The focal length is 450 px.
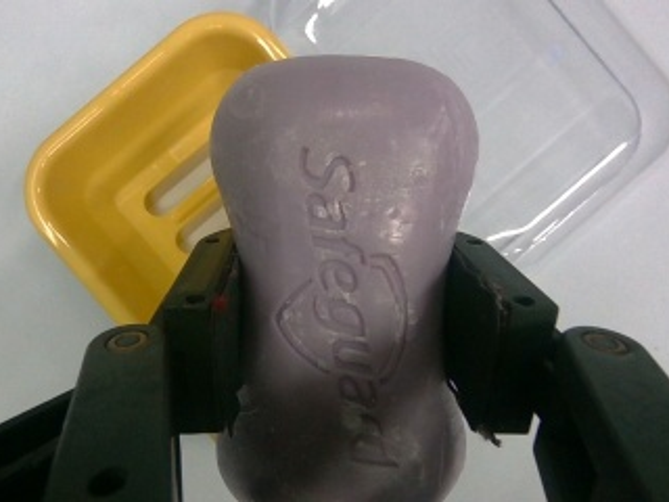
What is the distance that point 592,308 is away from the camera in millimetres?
180

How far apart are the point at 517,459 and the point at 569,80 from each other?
145 mm

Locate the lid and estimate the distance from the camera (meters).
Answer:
[523, 116], 0.177 meters

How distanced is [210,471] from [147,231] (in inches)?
3.67

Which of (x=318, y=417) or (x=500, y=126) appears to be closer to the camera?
(x=318, y=417)

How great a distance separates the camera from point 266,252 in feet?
0.224

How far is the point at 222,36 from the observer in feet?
0.431

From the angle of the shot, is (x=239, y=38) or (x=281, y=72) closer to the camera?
(x=281, y=72)

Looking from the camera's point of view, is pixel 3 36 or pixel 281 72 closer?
pixel 281 72

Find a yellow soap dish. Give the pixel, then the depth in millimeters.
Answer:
(136, 183), 152 millimeters

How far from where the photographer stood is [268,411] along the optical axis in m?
0.073

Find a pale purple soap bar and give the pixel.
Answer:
(345, 260)

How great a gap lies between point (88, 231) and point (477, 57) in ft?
0.498

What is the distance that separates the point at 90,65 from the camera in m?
0.159

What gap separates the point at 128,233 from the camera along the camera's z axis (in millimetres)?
150

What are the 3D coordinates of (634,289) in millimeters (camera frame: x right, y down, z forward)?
(113, 15, 181)

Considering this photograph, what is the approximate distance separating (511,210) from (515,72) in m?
0.052

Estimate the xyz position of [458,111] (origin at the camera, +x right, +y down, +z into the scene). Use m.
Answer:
(0.019, -0.022, 0.072)

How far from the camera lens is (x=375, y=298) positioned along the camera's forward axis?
2.68 inches

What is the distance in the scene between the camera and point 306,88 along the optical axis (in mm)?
67
